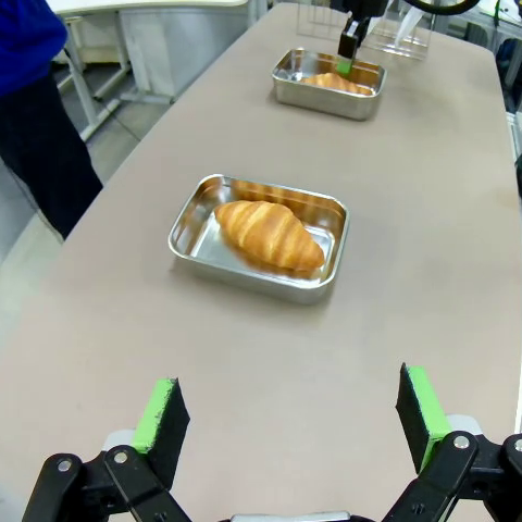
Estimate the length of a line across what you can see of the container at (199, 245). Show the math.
Real size ≈ 12.8 cm
Edge pixels: (244, 287), (271, 185)
Apparent size = √((271 - 244)² + (287 - 185)²) = 106 px
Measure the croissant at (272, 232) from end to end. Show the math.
Real size ≈ 14.1 cm
Edge pixels: (219, 206), (323, 258)
Apparent size = √((323 - 219)² + (258 - 206)²) = 116 px
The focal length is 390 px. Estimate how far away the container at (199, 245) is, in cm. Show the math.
Depth = focal length × real size / apparent size = 390 × 12.8 / 106 = 47.1 cm
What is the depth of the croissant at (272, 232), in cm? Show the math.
Depth = focal length × real size / apparent size = 390 × 14.1 / 116 = 47.4 cm
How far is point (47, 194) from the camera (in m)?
0.78
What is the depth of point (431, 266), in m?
0.47
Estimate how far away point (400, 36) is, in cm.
72.3
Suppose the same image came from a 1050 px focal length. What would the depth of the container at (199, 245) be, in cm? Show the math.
Depth = focal length × real size / apparent size = 1050 × 12.8 / 106 = 126.8 cm
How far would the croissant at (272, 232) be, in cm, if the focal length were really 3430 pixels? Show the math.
Depth = focal length × real size / apparent size = 3430 × 14.1 / 116 = 416.9 cm
